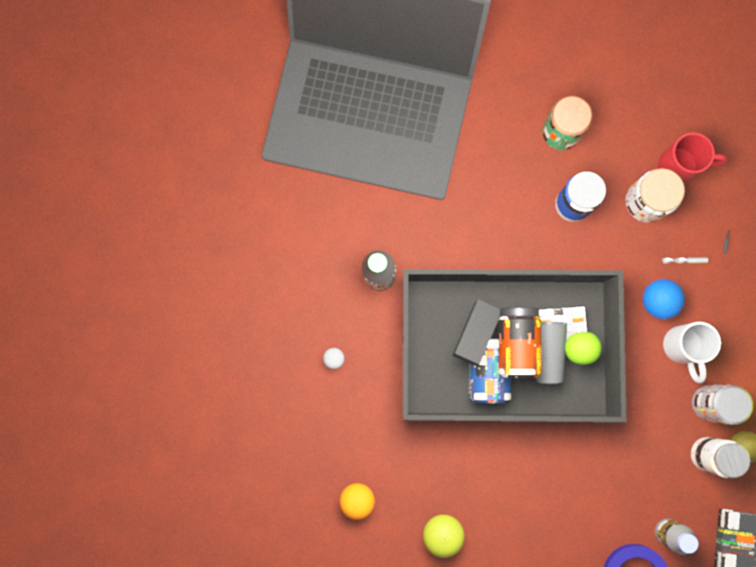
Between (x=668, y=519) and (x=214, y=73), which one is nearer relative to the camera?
(x=668, y=519)

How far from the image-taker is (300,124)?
5.565 ft

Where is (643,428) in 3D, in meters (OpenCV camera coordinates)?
(0.485, 0.266, 1.627)

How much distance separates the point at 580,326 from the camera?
5.317 ft

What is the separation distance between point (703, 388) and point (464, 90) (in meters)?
0.706

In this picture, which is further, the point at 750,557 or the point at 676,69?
the point at 676,69

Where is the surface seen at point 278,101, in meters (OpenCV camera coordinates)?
(-0.191, -0.348, 1.702)

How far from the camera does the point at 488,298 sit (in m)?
1.659

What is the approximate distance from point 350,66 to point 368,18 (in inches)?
4.91

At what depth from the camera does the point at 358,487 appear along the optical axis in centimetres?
158.6

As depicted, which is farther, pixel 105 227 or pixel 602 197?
pixel 105 227

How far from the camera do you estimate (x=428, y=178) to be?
5.505 feet

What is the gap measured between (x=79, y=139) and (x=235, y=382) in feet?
1.839

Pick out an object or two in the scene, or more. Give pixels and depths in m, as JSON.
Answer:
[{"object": "can", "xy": [722, 403], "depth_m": 1.509}]

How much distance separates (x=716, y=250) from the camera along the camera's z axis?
1.660 meters

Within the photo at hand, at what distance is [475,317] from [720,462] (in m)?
0.475

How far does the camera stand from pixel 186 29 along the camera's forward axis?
5.696 feet

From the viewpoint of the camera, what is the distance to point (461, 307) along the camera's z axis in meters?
1.658
